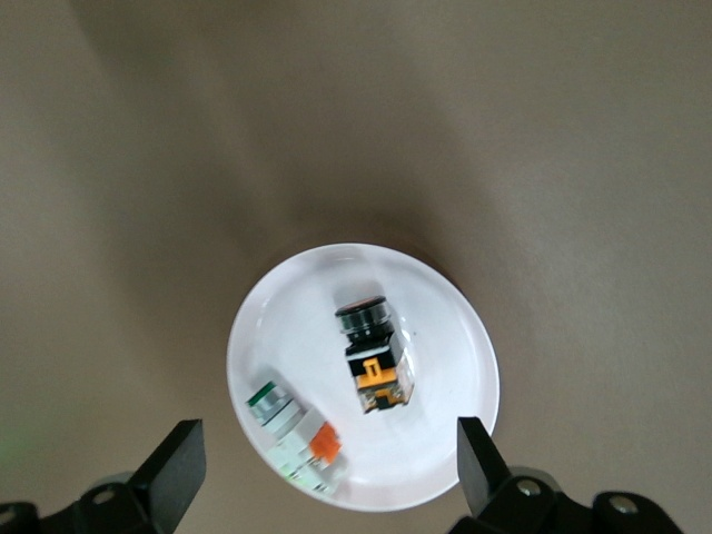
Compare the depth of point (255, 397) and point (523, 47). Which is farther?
Point (255, 397) sits farther back.
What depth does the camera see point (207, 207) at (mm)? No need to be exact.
Estimated at 312mm.
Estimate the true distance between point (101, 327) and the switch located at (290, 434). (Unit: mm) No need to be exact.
approx 190mm
